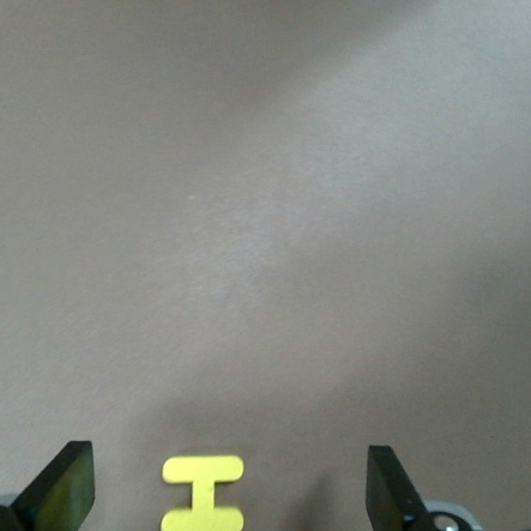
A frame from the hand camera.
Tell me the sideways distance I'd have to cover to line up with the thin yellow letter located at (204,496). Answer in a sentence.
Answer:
The left/right gap between the gripper fingers and the thin yellow letter located at (204,496) measures 1.2 centimetres to the left.
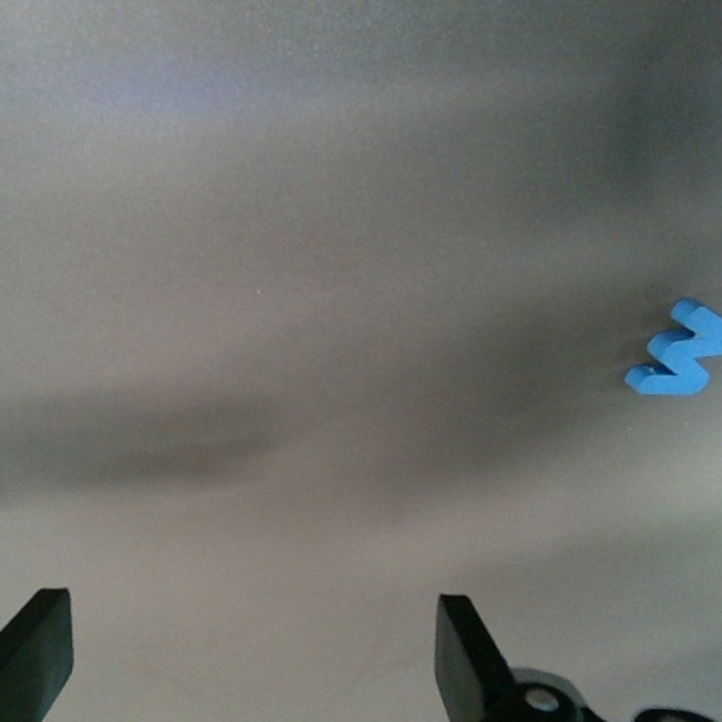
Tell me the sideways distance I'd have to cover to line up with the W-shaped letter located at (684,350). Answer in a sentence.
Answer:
The left/right gap between the gripper fingers and the W-shaped letter located at (684,350) measures 15.8 centimetres to the right.
